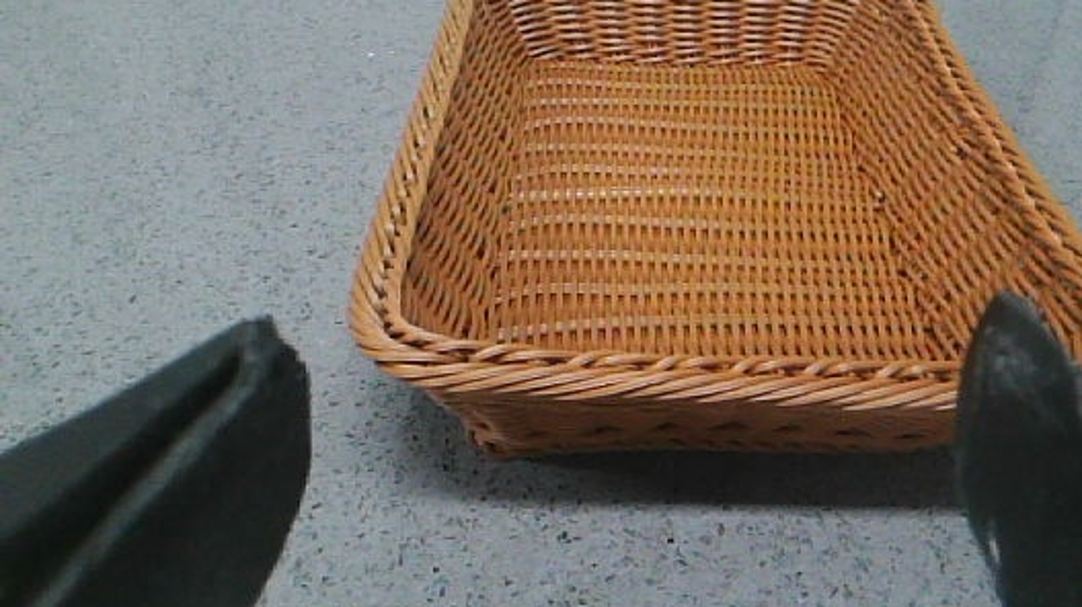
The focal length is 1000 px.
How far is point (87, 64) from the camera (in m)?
0.538
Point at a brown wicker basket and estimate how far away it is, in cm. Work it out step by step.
Position in the image: (421, 175)
Edge pixels: (381, 201), (1051, 193)
Size in pixels = √((1051 - 381)² + (201 - 193)²) = 670 px
Real size ≈ 24.3 cm
Distance = focal length · real size / size in pixels = 1000 · 24.3 / 670 = 36.3 cm
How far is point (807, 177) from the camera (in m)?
0.480
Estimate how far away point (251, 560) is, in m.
0.089
